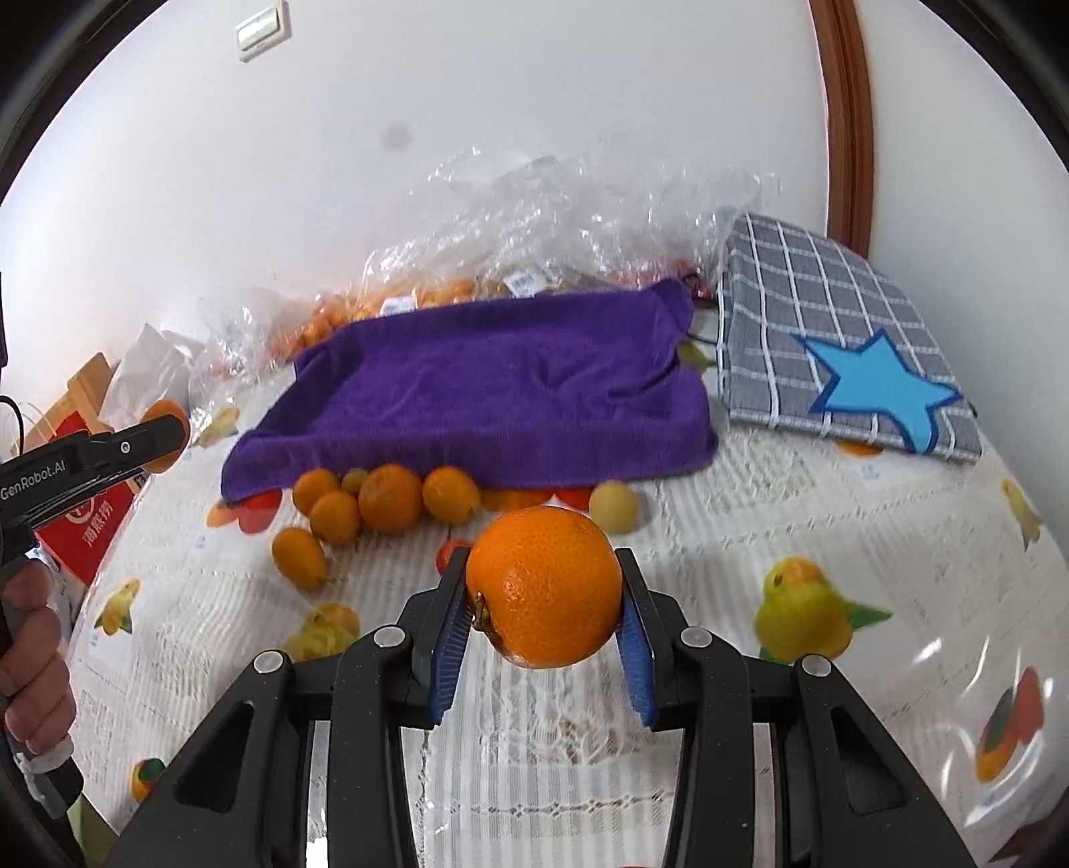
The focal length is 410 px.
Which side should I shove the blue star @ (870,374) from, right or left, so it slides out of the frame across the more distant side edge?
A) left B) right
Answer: B
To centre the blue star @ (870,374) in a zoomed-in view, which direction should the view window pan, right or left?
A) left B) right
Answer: B
